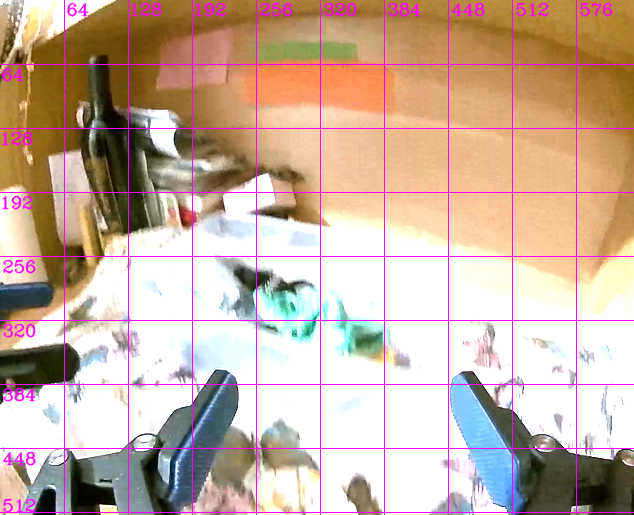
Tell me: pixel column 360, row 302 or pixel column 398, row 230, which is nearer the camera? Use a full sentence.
Weighing pixel column 360, row 302 against pixel column 398, row 230 for camera distance, the nearer is pixel column 360, row 302.
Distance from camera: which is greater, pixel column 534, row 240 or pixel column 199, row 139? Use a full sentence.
Comparing pixel column 534, row 240 with pixel column 199, row 139, the object at greater depth is pixel column 199, row 139.
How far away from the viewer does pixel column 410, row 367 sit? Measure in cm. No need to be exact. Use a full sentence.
Along the camera's viewing axis, pixel column 410, row 367 is 26 cm out.
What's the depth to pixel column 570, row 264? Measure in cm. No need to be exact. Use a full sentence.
From the look of it, pixel column 570, row 264 is 34 cm from the camera.
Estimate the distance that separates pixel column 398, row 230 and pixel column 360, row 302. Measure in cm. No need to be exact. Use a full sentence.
The 3D distance between pixel column 398, row 230 and pixel column 360, row 302 comes to 14 cm.
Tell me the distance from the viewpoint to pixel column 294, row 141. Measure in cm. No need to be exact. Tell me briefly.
The camera depth at pixel column 294, row 141 is 43 cm.
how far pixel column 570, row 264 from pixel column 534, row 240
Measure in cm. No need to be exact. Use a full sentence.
Pixel column 570, row 264 and pixel column 534, row 240 sit about 7 cm from each other.
